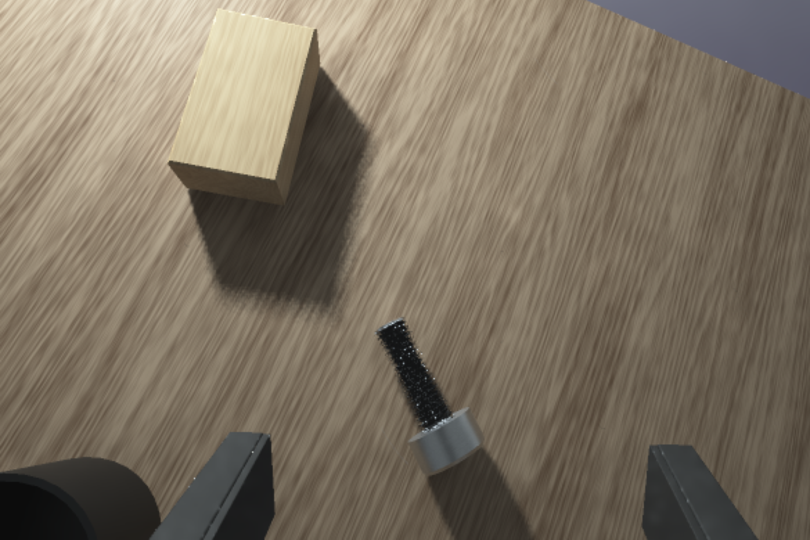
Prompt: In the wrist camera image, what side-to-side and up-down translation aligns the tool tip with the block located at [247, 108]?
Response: Needs 123 mm left and 55 mm up to point at the block located at [247, 108].

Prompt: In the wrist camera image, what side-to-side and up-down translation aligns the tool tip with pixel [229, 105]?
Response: Needs 133 mm left and 57 mm up to point at pixel [229, 105].

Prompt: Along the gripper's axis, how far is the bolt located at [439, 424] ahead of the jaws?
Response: Around 187 mm forward.

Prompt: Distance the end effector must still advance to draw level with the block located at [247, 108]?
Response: Still 244 mm.

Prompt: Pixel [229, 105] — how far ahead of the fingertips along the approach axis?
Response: 243 mm ahead.

